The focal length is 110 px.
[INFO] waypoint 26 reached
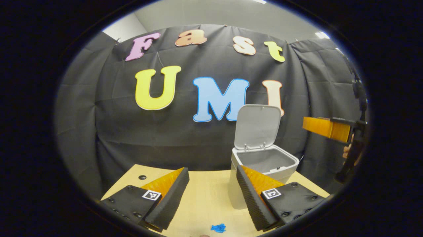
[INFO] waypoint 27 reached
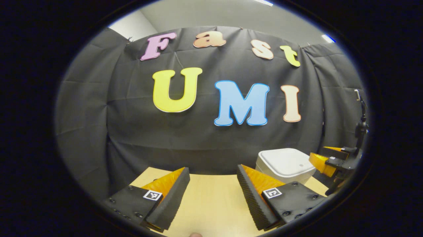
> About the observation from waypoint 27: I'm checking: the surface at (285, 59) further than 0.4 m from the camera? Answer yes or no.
yes
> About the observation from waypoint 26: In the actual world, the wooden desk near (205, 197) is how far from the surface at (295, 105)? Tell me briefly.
Roughly 1.090 m in a straight line.
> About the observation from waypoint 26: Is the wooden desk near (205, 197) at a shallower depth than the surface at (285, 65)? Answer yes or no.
yes
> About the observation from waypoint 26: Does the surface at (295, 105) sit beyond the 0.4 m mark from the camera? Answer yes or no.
yes
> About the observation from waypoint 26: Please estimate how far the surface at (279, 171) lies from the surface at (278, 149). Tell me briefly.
Approximately 0.191 m.
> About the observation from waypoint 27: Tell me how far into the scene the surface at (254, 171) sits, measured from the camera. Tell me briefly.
Roughly 0.119 m.
